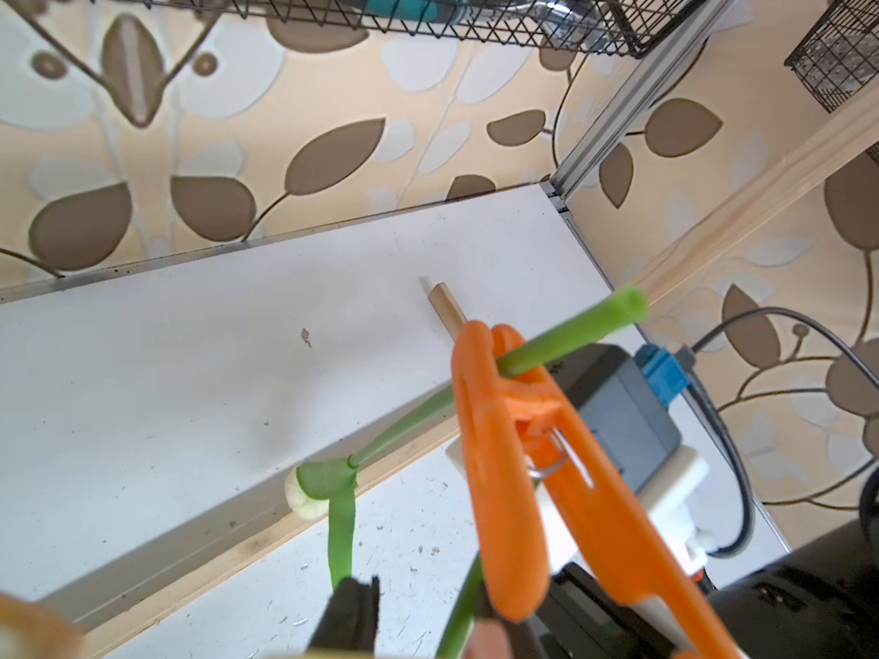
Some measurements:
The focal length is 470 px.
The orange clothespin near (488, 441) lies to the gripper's right.
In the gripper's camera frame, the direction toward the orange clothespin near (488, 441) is up.
